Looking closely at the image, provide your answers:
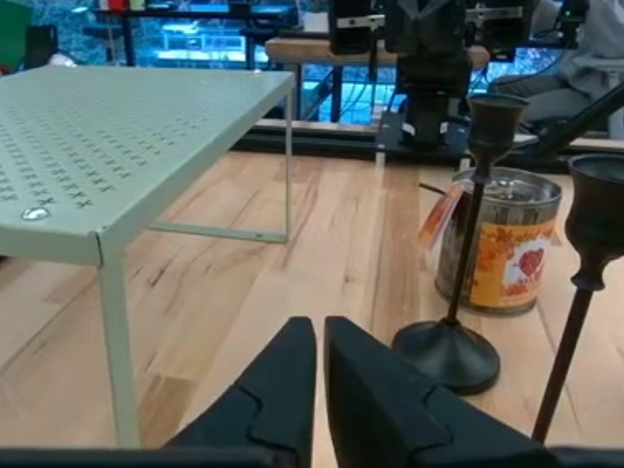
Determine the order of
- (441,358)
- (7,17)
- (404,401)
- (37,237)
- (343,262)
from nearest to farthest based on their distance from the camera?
(404,401) → (37,237) → (441,358) → (343,262) → (7,17)

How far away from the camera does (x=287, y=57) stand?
1.952 m

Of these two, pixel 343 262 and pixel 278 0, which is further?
pixel 278 0

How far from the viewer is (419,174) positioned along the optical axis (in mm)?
684

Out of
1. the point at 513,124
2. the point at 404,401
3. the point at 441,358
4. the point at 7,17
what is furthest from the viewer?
the point at 7,17

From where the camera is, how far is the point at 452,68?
66.8cm

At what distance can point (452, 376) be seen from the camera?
1.062 ft

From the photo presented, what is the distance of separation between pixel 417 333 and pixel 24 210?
0.245 metres

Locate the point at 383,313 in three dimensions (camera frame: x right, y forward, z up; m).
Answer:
(0.052, 0.403, -0.059)

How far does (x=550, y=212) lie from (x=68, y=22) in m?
3.748

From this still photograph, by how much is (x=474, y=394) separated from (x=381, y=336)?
7.3 centimetres

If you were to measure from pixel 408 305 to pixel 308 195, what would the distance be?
23.0 cm

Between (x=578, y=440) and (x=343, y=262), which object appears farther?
(x=343, y=262)

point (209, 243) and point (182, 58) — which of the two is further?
point (182, 58)

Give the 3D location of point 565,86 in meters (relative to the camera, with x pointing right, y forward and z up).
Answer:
(0.890, 1.973, 0.519)

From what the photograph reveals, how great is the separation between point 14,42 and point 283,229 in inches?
140.36

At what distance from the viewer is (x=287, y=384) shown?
0.240ft

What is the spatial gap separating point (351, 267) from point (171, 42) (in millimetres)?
3337

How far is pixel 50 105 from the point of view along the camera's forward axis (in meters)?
0.337

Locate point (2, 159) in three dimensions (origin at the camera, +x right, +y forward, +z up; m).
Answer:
(-0.143, 0.237, 0.034)

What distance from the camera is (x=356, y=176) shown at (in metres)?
0.674

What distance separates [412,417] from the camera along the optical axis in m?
0.065

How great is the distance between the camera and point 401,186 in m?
0.646
